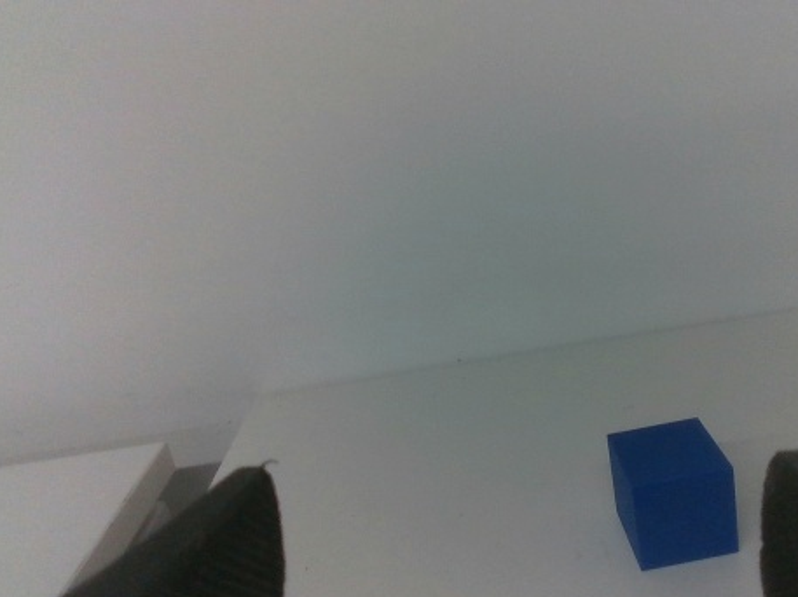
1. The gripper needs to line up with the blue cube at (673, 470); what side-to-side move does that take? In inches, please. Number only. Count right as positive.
3.2
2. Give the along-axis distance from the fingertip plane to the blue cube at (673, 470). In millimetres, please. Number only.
227
